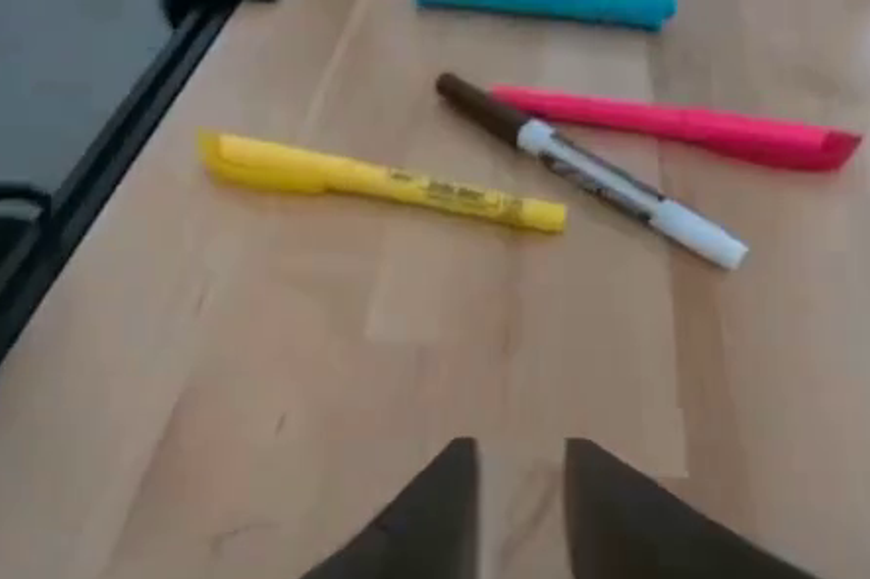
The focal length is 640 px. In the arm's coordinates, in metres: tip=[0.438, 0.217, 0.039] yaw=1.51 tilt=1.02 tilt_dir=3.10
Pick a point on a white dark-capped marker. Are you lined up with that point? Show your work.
White dark-capped marker: pixel (598, 179)
Spot straight below the gripper: (514, 563)
Error right in the image ~ 0.033 m
Error up in the image ~ 0.127 m
Image right, in the arm's axes = (cos(yaw), sin(yaw)) = (cos(1.51), sin(1.51)) = (0.061, 0.998)
Image up, in the arm's axes = (-sin(yaw), cos(yaw)) = (-0.998, 0.061)
Move = error right * image right + error up * image up = 0.033 * (0.061, 0.998) + 0.127 * (-0.998, 0.061) = (-0.125, 0.041) m
Goal = tip + move = (0.438, 0.217) + (-0.125, 0.041) = (0.313, 0.258) m
Distance to move = sqrt((-0.125)**2 + 0.041**2) = 0.132 m
Lined up (within 0.02 m)? 0.132 >= 0.02, so no
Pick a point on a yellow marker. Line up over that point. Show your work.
Yellow marker: pixel (381, 179)
Spot straight below the gripper: (514, 563)
Error right in the image ~ -0.040 m
Error up in the image ~ 0.126 m
Image right, in the arm's axes = (cos(yaw), sin(yaw)) = (cos(1.51), sin(1.51)) = (0.061, 0.998)
Image up, in the arm's axes = (-sin(yaw), cos(yaw)) = (-0.998, 0.061)
Move = error right * image right + error up * image up = -0.040 * (0.061, 0.998) + 0.126 * (-0.998, 0.061) = (-0.128, -0.032) m
Goal = tip + move = (0.438, 0.217) + (-0.128, -0.032) = (0.310, 0.185) m
Distance to move = sqrt((-0.128)**2 + (-0.032)**2) = 0.132 m
Already lined up (within 0.02 m)? 0.132 >= 0.02, so no
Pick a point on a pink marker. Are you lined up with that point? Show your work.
Pink marker: pixel (686, 122)
Spot straight below the gripper: (514, 563)
Error right in the image ~ 0.069 m
Error up in the image ~ 0.159 m
Image right, in the arm's axes = (cos(yaw), sin(yaw)) = (cos(1.51), sin(1.51)) = (0.061, 0.998)
Image up, in the arm's axes = (-sin(yaw), cos(yaw)) = (-0.998, 0.061)
Move = error right * image right + error up * image up = 0.069 * (0.061, 0.998) + 0.159 * (-0.998, 0.061) = (-0.154, 0.079) m
Goal = tip + move = (0.438, 0.217) + (-0.154, 0.079) = (0.284, 0.296) m
Distance to move = sqrt((-0.154)**2 + 0.079**2) = 0.173 m
Lined up (within 0.02 m)? 0.173 >= 0.02, so no
